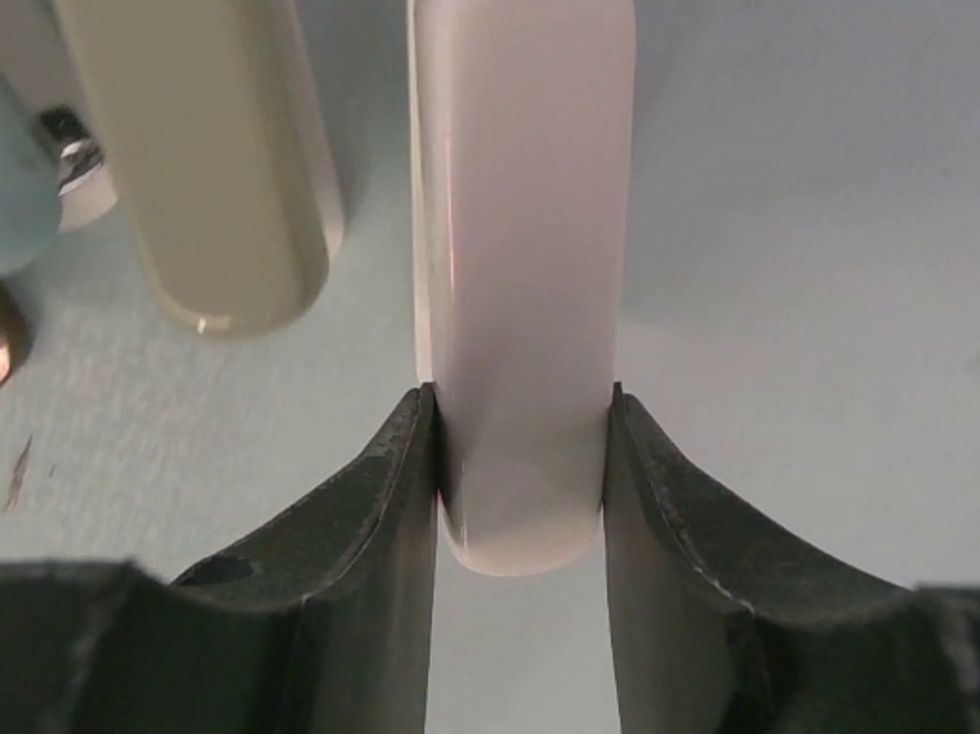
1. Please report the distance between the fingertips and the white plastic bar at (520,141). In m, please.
0.055 m
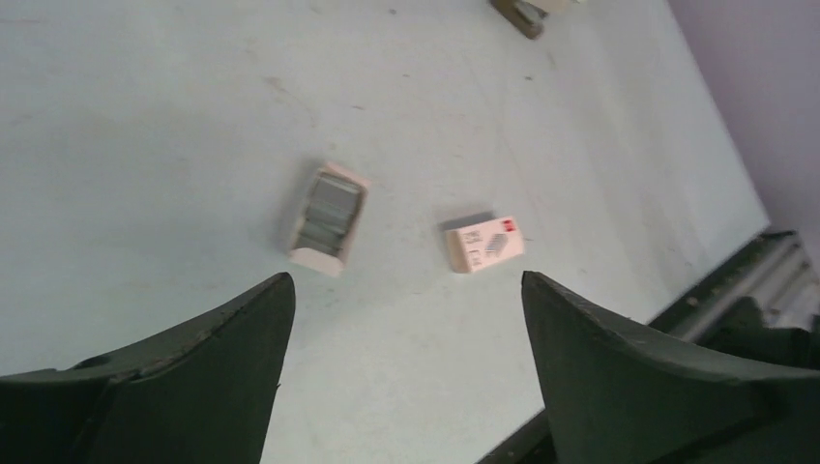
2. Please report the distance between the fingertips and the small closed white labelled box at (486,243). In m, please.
0.146 m
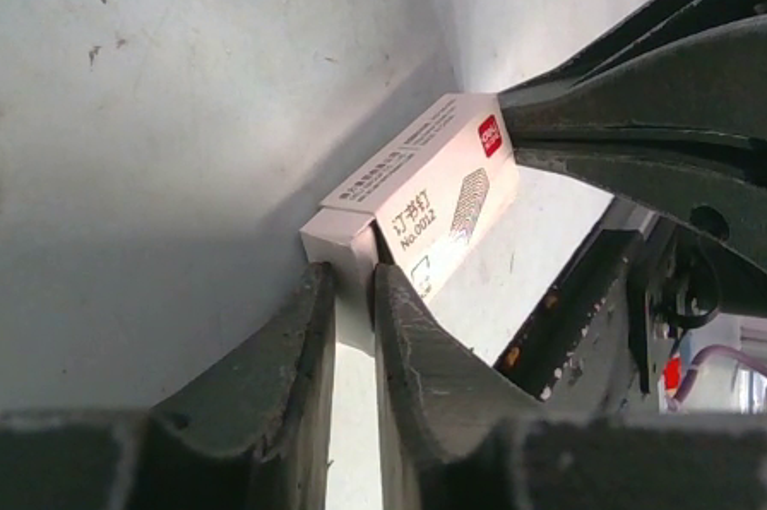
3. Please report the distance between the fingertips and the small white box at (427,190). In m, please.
0.026 m
